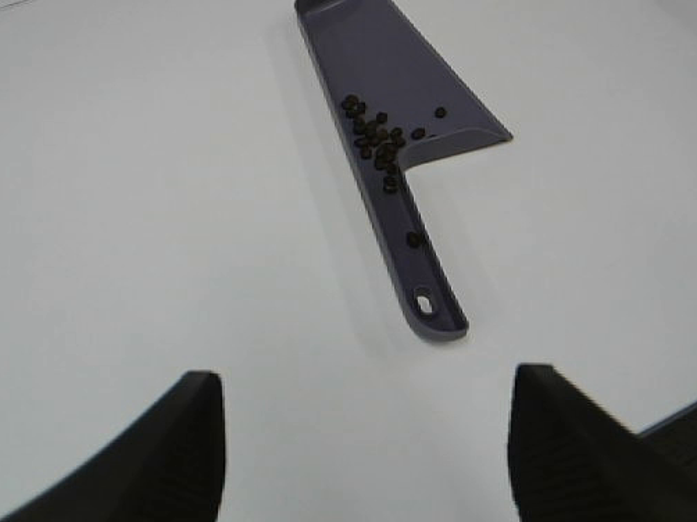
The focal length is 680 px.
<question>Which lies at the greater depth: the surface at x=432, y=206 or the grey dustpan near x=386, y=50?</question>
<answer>The grey dustpan near x=386, y=50 is the farther one.</answer>
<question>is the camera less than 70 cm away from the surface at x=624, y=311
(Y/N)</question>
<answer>Y</answer>
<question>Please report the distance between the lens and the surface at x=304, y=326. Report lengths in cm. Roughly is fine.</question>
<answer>Looks like 40 cm.</answer>
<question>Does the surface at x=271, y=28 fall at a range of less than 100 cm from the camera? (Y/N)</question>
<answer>Y</answer>
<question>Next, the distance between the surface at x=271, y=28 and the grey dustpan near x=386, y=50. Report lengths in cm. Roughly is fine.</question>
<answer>10 cm or so.</answer>
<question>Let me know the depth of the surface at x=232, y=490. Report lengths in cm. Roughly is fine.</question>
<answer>I'd estimate 35 cm.</answer>
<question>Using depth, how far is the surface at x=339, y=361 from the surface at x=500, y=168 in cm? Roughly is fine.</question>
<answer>Just about 17 cm.</answer>
